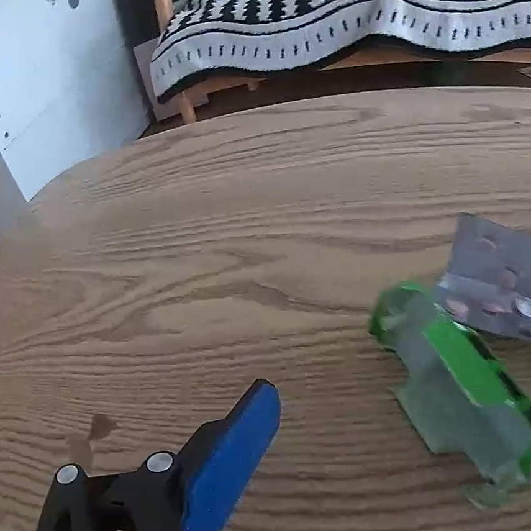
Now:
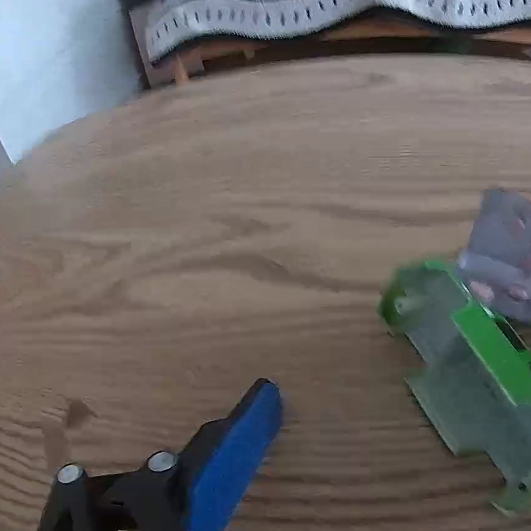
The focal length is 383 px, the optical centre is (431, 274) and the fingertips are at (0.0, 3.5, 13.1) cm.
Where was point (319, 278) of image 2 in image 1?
[317, 302]
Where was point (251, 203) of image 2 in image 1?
[254, 235]
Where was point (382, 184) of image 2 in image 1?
[373, 214]
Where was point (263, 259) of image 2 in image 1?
[265, 287]
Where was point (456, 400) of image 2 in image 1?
[436, 405]
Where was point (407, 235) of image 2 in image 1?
[397, 260]
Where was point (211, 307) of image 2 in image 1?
[219, 330]
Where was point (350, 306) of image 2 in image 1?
[344, 326]
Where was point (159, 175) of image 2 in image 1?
[168, 211]
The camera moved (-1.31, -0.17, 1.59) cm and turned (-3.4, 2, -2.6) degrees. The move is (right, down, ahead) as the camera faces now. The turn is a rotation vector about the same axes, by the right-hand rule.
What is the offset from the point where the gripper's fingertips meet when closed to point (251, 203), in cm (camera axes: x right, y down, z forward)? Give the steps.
Same point in image 1: (254, 235)
Lens distortion: too large to triangulate
Estimated depth ≈ 17.1 cm
Right of the camera ≈ -8.8 cm
Down from the camera ≈ -3.5 cm
Offset = (right, down, depth) − fingertips = (-8.8, -3.5, 17.1) − (0.0, 3.5, 13.1) = (-8.8, -7.0, 4.0) cm
If I closed now, would that point be between the fingertips? no
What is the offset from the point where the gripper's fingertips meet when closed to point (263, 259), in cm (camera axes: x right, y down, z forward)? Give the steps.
Same point in image 1: (265, 287)
Lens distortion: significant, but it mostly cancels in the depth
Without the rotation = (265, 287) rotated by (3.4, -2, 2.6) degrees = (249, 256)
Shift in x = 249 − 263 = -14 px
Pixels from centre = 249 − 431 = -182 px
Depth = (focal length × move right − pixels from centre × move ahead) / shift = (383 × (-1.31) − (-182) × 1.59) / (-14) = (-501.73 − (-289.38)) / (-14) = -212.35 / (-14) = 15.2 cm
Right of the camera ≈ -7.2 cm
Down from the camera ≈ -0.6 cm
Offset = (right, down, depth) − fingertips = (-7.2, -0.6, 15.2) − (0.0, 3.5, 13.1) = (-7.2, -4.1, 2.1) cm
If I closed now, would that point be between the fingertips? no
